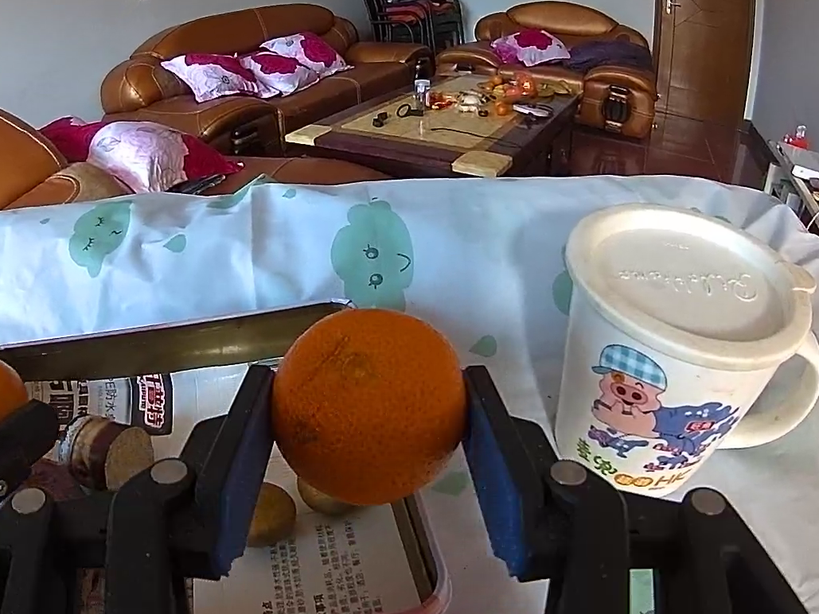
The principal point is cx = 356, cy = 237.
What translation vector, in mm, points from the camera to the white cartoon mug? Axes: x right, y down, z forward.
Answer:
[104, 22, 129]
